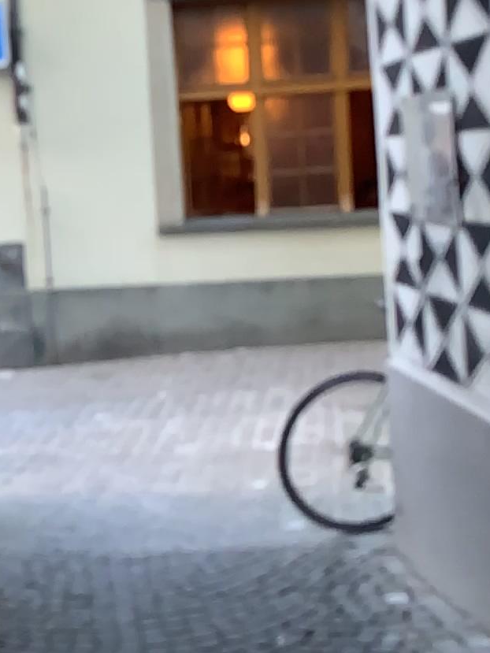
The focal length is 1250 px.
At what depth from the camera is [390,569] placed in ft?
15.1

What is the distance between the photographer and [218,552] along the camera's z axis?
4.90 meters

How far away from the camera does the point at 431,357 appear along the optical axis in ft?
13.9

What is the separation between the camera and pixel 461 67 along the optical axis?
12.0 ft

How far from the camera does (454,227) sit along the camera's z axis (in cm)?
390
